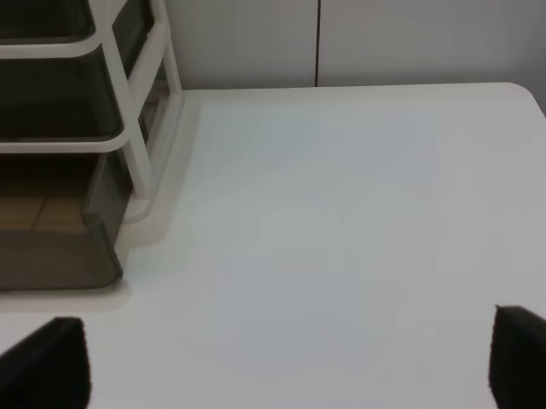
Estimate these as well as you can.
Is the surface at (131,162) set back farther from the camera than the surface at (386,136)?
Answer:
no
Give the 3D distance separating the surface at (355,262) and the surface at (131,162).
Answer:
Somewhere around 8.7in.
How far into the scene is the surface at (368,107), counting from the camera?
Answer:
Estimated at 24.6in.
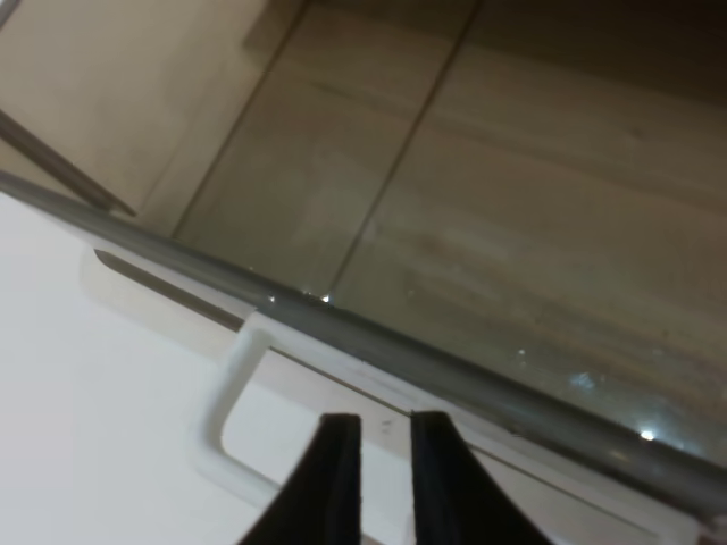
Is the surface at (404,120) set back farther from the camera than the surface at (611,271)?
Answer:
yes
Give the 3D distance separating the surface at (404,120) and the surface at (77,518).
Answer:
Somewhere around 6.8in.
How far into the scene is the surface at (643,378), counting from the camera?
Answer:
Estimated at 7.4in.
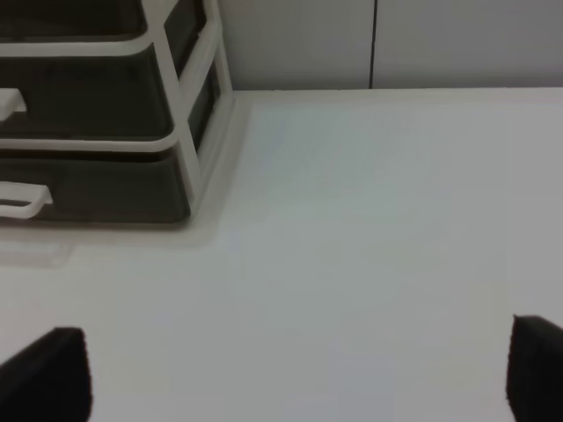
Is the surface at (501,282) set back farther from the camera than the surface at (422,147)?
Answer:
no
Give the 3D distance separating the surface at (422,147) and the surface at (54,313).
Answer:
Somewhere around 15.6in.
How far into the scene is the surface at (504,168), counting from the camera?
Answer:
Estimated at 21.2in.
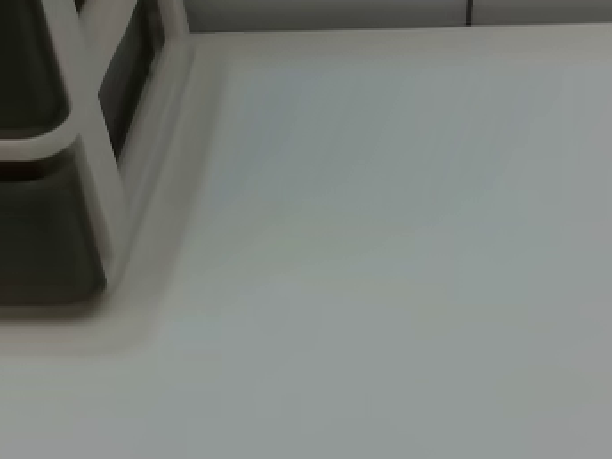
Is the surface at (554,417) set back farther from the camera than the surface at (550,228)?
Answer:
no
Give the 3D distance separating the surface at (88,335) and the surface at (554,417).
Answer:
Somewhere around 8.5in.
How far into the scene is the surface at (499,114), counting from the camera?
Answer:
Estimated at 23.6in.
